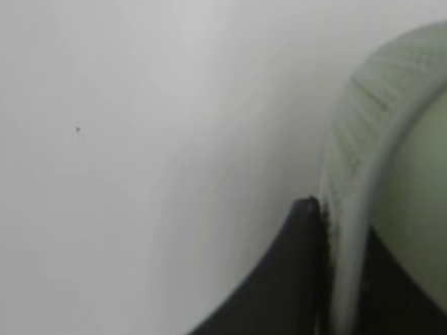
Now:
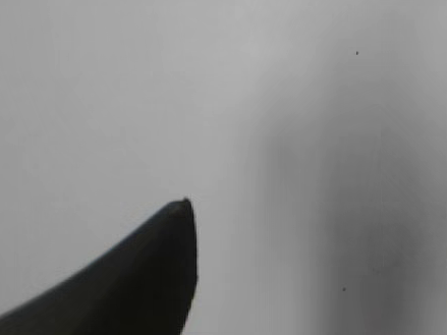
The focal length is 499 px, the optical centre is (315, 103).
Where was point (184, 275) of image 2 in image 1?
on the gripper
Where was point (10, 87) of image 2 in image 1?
out of view
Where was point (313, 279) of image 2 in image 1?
out of view
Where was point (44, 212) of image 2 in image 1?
out of view
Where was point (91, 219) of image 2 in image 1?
out of view
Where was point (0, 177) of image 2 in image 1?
out of view
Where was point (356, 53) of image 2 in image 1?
[81, 128]
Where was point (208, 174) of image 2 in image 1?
out of view
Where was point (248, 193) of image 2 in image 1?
out of view
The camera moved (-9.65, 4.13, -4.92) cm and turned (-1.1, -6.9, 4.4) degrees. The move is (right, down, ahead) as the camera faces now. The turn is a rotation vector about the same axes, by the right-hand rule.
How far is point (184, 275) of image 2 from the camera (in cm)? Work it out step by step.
In image 1: it moves with the camera, so can't triangulate
Estimated depth ≈ 11.1 cm
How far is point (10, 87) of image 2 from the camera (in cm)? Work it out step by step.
In image 1: out of view, so can't triangulate
Estimated depth ≈ 27.5 cm
